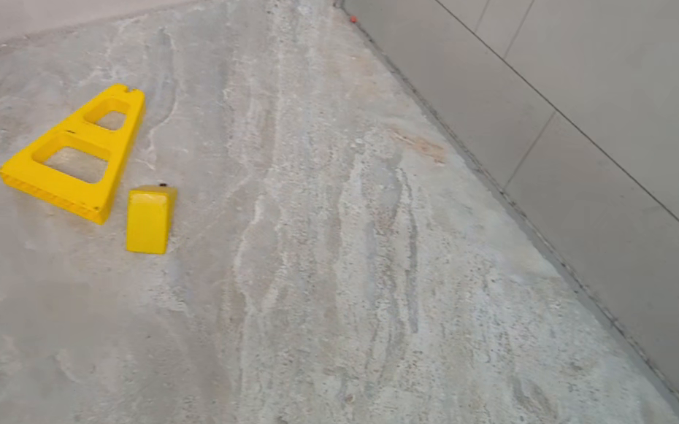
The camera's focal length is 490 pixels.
> Can you see whether the spot at [196, 230] or the spot at [232, 401] is farther from the camera?
the spot at [196, 230]
> Can you see whether the spot at [354, 200] or the small yellow block at [147, 218] is farther from the camera?
the spot at [354, 200]
> Can you see whether the spot at [30, 182] or the spot at [235, 150] is farther from the camera?
the spot at [235, 150]
> How far into the scene is the spot at [169, 199], counting from the camera?
0.340 meters
> Can you tell how far the spot at [50, 311] is from the camera?
0.301 meters
> Give me the direct distance from the spot at [169, 199] to the small yellow block at [147, 218].
0.021 meters
